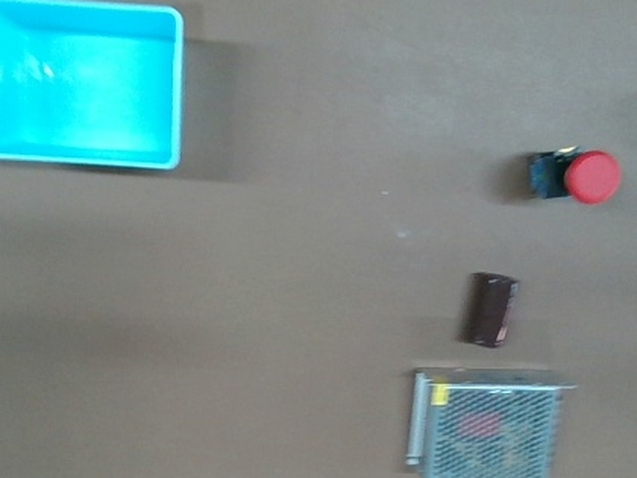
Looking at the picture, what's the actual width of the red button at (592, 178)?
~3.9 cm.
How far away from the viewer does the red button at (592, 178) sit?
~43.1 cm.
